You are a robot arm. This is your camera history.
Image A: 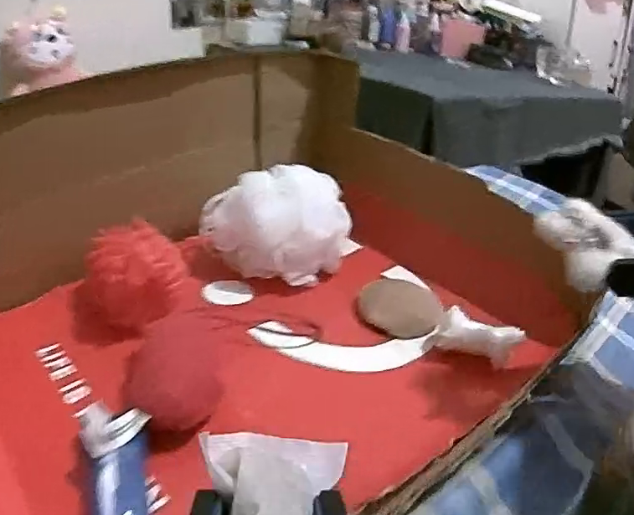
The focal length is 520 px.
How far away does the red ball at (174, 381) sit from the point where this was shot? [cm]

Depth: 22.1 centimetres.

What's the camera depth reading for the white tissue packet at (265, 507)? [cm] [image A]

Close to 10.3 centimetres.

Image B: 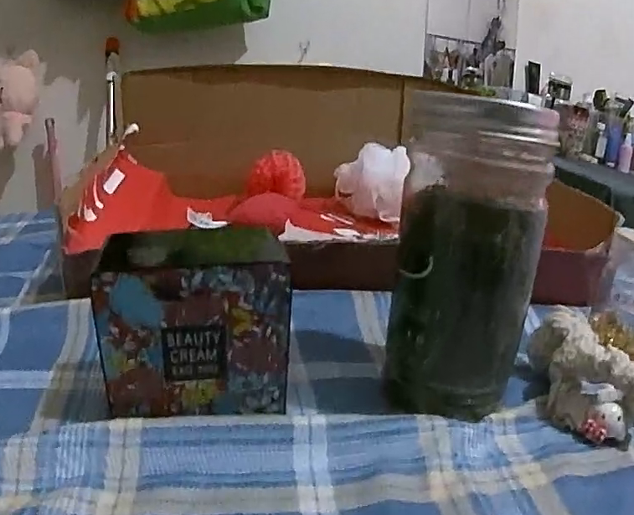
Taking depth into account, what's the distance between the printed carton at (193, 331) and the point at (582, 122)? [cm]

About 141.1 centimetres.

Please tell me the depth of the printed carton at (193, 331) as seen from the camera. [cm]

Approximately 17.2 centimetres.

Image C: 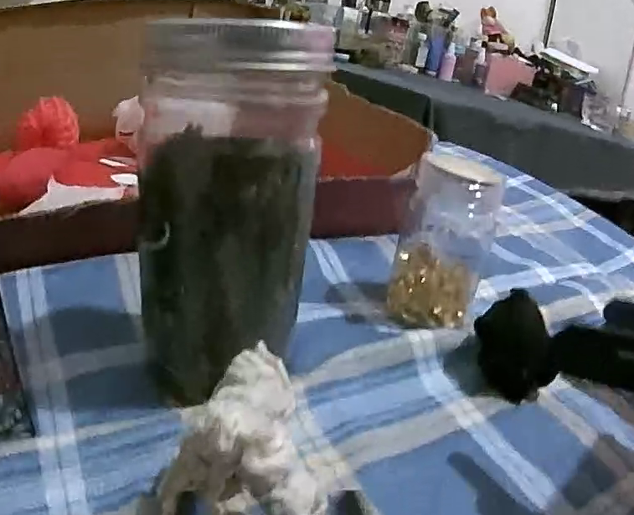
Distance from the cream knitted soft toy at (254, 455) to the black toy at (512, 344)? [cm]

About 13.3 centimetres apart.

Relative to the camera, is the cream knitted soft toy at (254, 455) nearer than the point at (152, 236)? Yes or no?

Yes.

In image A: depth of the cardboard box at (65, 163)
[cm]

Estimated at 29.8 centimetres.

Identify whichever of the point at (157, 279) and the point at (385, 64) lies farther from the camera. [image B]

the point at (385, 64)

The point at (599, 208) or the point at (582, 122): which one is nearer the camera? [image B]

The point at (599, 208) is nearer.

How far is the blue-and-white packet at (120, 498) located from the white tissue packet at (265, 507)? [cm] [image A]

They're about 10.8 centimetres apart.

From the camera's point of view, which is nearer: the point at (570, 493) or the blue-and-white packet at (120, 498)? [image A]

The blue-and-white packet at (120, 498) sits closer.

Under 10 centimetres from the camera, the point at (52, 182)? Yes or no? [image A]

No.

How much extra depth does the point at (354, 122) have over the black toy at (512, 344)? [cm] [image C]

Depth difference is 18.0 centimetres.

